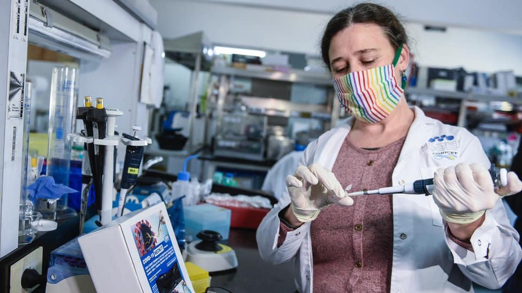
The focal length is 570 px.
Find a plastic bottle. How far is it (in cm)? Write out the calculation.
Pixel: (184, 185)
Opposite edges: (183, 205), (185, 159)
Apparent size = sqrt((185 - 183)^2 + (205 - 159)^2) = 46 px
Physical size ≈ 13.9 cm
Distance from the camera = focal length * physical size / apparent size = 570 * 13.9 / 46 = 172.2 cm
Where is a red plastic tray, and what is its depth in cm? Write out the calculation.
Pixel: (246, 216)
Opposite edges: (216, 205), (263, 217)
Apparent size = sqrt((263 - 216)^2 + (217 - 205)^2) = 49 px
Physical size ≈ 15.2 cm
Distance from the camera = focal length * physical size / apparent size = 570 * 15.2 / 49 = 176.8 cm
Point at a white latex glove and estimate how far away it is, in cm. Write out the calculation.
Pixel: (314, 191)
Opposite edges: (288, 192), (345, 191)
Apparent size = sqrt((345 - 288)^2 + (192 - 191)^2) = 57 px
Physical size ≈ 11.7 cm
Distance from the camera = focal length * physical size / apparent size = 570 * 11.7 / 57 = 117.0 cm
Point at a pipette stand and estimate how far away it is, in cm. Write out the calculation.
Pixel: (109, 164)
Opposite edges: (104, 224), (112, 109)
Apparent size = sqrt((112 - 104)^2 + (224 - 109)^2) = 115 px
Physical size ≈ 23.3 cm
Distance from the camera = focal length * physical size / apparent size = 570 * 23.3 / 115 = 115.5 cm
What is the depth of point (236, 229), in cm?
176.2
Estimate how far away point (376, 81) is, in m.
1.317
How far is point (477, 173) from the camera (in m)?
0.981
